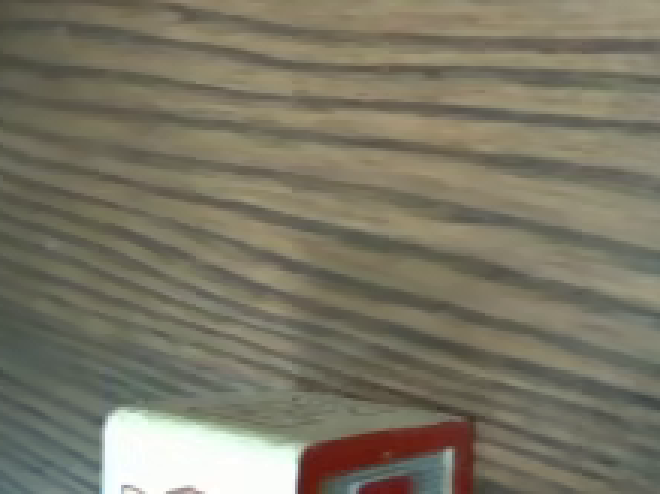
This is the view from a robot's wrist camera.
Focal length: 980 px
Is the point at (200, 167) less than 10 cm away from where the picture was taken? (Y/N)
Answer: N
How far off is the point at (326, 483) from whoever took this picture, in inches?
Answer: 3.7 in
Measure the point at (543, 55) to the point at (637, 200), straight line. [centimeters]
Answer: 2.0 cm
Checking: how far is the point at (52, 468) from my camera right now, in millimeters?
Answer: 171 mm
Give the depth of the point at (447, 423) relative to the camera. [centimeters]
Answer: 10.8 cm
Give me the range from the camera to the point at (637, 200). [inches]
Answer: 4.0 in
